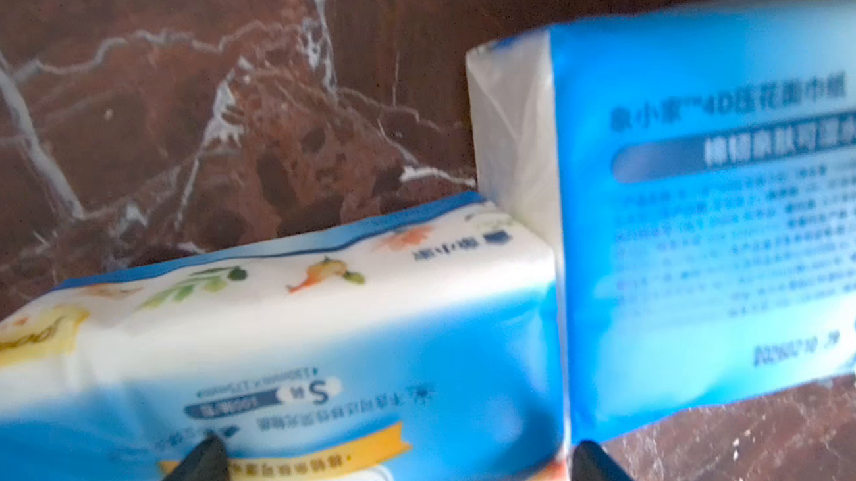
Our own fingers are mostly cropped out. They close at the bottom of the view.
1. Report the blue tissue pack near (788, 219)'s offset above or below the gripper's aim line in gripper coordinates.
up: 1.8 inches
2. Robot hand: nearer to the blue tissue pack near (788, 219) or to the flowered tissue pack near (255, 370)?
the flowered tissue pack
